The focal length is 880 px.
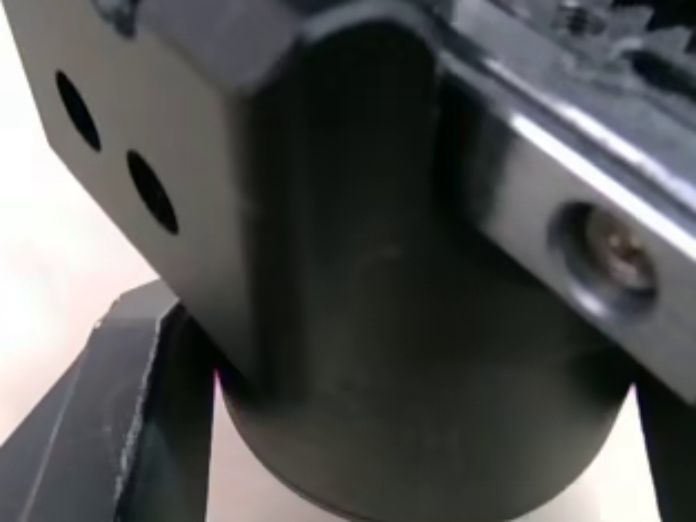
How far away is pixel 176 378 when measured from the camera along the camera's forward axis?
0.08 meters

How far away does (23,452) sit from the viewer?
6.6 centimetres

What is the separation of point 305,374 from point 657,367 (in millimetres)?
27

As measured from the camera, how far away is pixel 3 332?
12.9cm

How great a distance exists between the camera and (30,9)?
0.225 ft

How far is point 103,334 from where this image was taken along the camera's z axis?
0.08 m

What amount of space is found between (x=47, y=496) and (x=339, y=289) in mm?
25

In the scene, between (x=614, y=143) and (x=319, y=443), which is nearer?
(x=614, y=143)

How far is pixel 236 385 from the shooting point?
0.272 ft

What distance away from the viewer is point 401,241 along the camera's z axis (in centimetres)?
5.9

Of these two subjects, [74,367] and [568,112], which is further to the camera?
[74,367]

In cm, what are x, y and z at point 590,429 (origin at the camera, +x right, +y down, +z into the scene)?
(2.4, 1.7, 8.9)

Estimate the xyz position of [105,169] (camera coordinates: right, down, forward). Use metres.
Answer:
(-0.019, -0.007, 0.069)

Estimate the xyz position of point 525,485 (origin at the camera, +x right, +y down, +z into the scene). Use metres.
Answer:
(0.018, 0.022, 0.088)

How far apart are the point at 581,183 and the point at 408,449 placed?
37 millimetres

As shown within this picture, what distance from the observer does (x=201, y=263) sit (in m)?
0.06

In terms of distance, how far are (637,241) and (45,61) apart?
4.7cm

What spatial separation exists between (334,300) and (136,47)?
0.02 meters

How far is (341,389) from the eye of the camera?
0.07m

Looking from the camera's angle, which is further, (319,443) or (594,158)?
(319,443)
